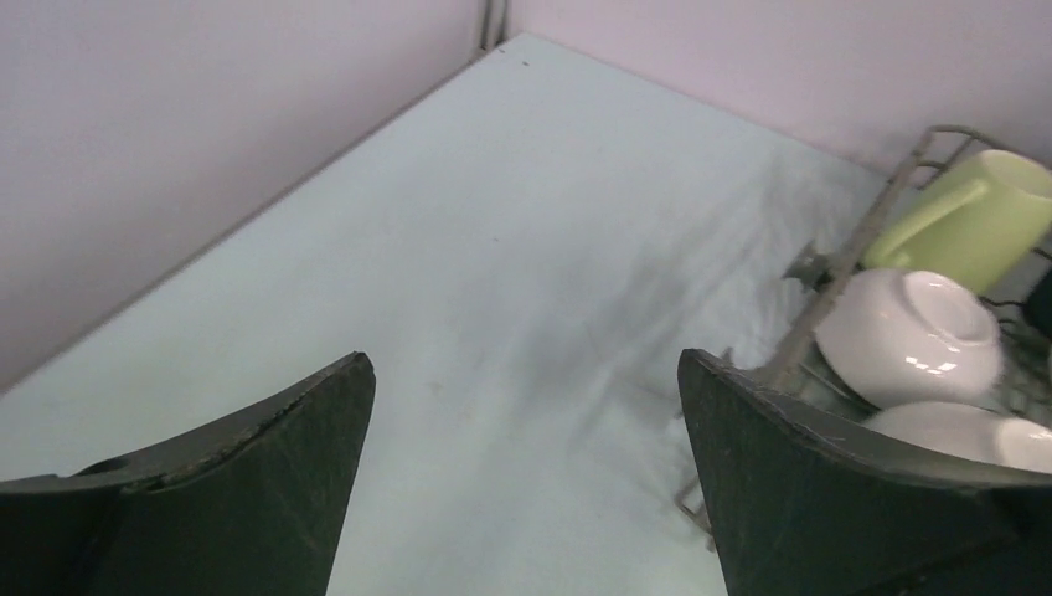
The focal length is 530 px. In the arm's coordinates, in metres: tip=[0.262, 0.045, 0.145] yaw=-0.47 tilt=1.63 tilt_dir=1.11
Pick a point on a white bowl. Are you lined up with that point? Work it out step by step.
White bowl: pixel (907, 335)
Going straight down, the gripper lands at: (475, 535)
Offset right in the image ≈ 0.243 m
Offset up in the image ≈ 0.105 m
Image right, in the arm's axes = (cos(yaw), sin(yaw)) = (cos(-0.47), sin(-0.47)) = (0.892, -0.453)
Image up, in the arm's axes = (-sin(yaw), cos(yaw)) = (0.453, 0.892)
Move = offset right * image right + offset up * image up = 0.243 * (0.892, -0.453) + 0.105 * (0.453, 0.892) = (0.264, -0.016) m
New position = tip + move = (0.262, 0.045) + (0.264, -0.016) = (0.526, 0.029) m
Distance to move = sqrt(0.264^2 + (-0.016)^2) = 0.264 m
Lined up (within 0.02 m)? 0.264 >= 0.02, so no
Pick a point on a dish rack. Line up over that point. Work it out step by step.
Dish rack: pixel (826, 391)
Going straight down, the gripper lands at: (475, 535)
Offset right in the image ≈ 0.220 m
Offset up in the image ≈ 0.098 m
Image right, in the arm's axes = (cos(yaw), sin(yaw)) = (cos(-0.47), sin(-0.47)) = (0.892, -0.453)
Image up, in the arm's axes = (-sin(yaw), cos(yaw)) = (0.453, 0.892)
Move = offset right * image right + offset up * image up = 0.220 * (0.892, -0.453) + 0.098 * (0.453, 0.892) = (0.241, -0.012) m
New position = tip + move = (0.262, 0.045) + (0.241, -0.012) = (0.503, 0.033) m
Distance to move = sqrt(0.241^2 + (-0.012)^2) = 0.241 m
Lined up before the move (within 0.02 m)? 0.241 >= 0.02, so no
